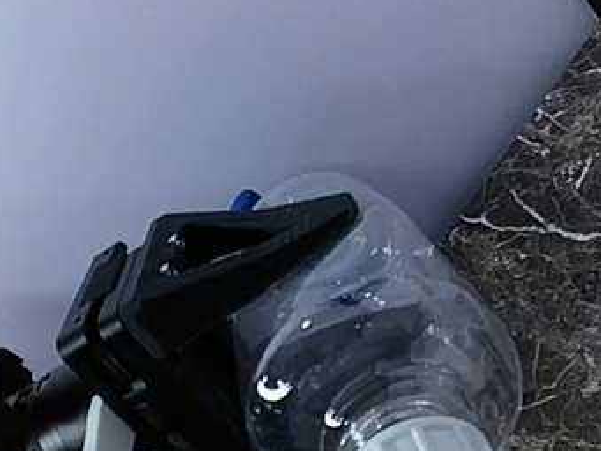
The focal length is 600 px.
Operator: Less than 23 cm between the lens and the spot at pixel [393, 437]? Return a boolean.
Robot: True
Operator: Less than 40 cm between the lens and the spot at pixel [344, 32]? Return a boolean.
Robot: False
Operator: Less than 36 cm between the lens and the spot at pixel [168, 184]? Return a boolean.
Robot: False
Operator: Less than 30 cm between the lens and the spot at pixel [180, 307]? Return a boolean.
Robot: True
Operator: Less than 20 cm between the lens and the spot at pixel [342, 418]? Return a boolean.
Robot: True
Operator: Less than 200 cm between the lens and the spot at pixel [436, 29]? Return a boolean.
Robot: True
